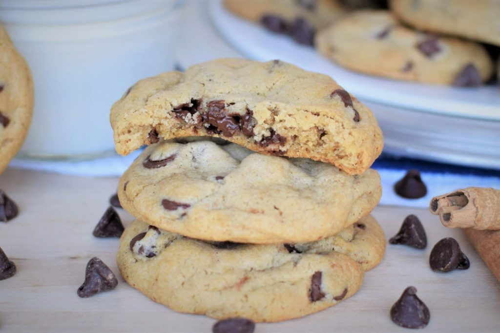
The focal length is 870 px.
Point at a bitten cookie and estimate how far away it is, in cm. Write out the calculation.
Pixel: (250, 113)
Edge pixels: (118, 101), (378, 127)
Size in pixels = √((378 − 118)² + (127 − 101)²) = 261 px
Actual size ≈ 7.3 cm
Depth = focal length × actual size / size in pixels = 870 × 7.3 / 261 = 24.3 cm
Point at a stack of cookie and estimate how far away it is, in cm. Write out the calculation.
Pixel: (247, 189)
Edge pixels: (111, 113), (377, 263)
Size in pixels = √((377 − 111)² + (263 − 113)²) = 305 px
Actual size ≈ 8.4 cm
Depth = focal length × actual size / size in pixels = 870 × 8.4 / 305 = 24.0 cm
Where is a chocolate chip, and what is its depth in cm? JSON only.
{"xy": [410, 310], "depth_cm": 22.7}
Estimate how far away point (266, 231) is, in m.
0.22
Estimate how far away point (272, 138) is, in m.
0.24
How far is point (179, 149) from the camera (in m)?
0.25
